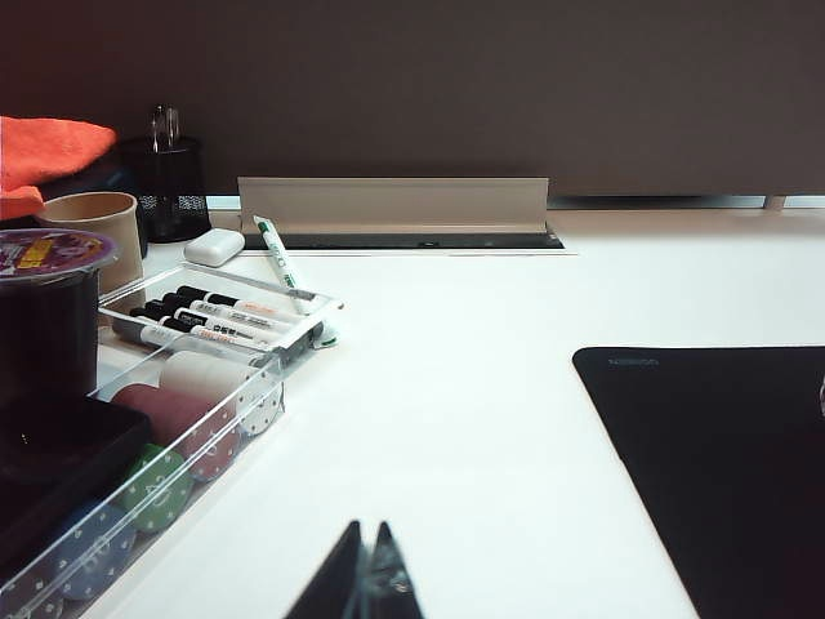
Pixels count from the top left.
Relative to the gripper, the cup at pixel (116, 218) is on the left.
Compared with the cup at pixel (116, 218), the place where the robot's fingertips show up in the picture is lower.
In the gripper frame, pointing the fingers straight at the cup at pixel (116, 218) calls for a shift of 8.9 in to the left and 2.9 in down.
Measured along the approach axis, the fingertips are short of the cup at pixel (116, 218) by 13.9 in.
